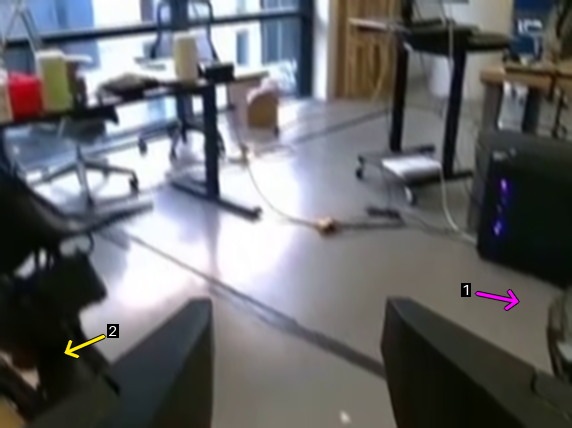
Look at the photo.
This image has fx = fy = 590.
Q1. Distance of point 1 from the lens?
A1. 2.50 meters

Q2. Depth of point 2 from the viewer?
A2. 0.50 meters

